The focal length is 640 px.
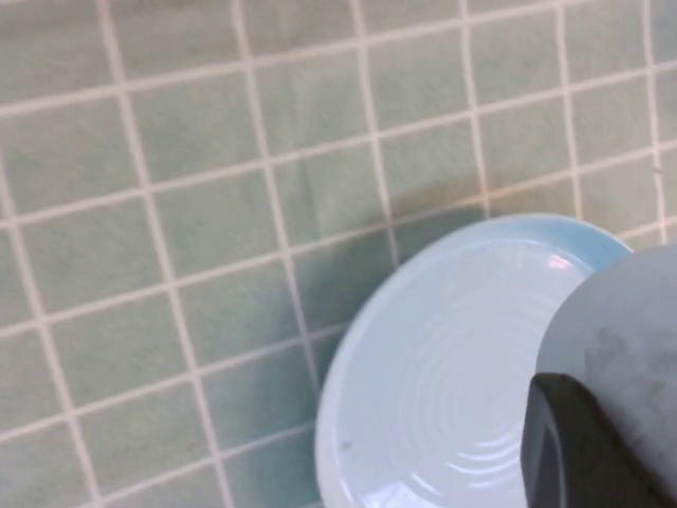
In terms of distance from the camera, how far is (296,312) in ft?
0.898

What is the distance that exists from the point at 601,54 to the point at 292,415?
21.7 centimetres

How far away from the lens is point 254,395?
10.74 inches

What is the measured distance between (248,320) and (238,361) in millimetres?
18

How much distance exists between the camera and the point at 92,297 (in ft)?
0.820

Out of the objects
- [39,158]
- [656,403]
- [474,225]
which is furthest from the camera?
[474,225]

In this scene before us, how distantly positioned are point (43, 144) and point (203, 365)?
105 mm

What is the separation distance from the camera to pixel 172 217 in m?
0.253

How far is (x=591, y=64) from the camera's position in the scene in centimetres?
30.0

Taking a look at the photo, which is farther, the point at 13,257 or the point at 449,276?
the point at 449,276

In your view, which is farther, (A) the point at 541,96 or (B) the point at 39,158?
(A) the point at 541,96

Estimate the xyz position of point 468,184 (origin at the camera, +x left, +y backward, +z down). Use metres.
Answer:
(-0.057, -0.289, -0.034)

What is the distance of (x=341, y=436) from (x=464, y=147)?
140mm

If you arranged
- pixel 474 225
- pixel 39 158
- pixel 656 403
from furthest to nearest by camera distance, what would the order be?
1. pixel 474 225
2. pixel 39 158
3. pixel 656 403

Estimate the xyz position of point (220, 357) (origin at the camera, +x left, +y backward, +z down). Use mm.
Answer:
(50, -268, 40)

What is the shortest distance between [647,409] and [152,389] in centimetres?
20.9

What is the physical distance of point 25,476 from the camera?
25.5 centimetres

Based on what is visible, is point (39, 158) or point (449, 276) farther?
point (449, 276)

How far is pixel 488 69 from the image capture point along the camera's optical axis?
28.6 centimetres

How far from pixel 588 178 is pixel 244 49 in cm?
16.9

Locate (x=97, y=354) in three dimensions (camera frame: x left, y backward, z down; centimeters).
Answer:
(9.6, -25.5, 3.7)

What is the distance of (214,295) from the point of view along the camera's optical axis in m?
0.263

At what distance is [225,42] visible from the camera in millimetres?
252
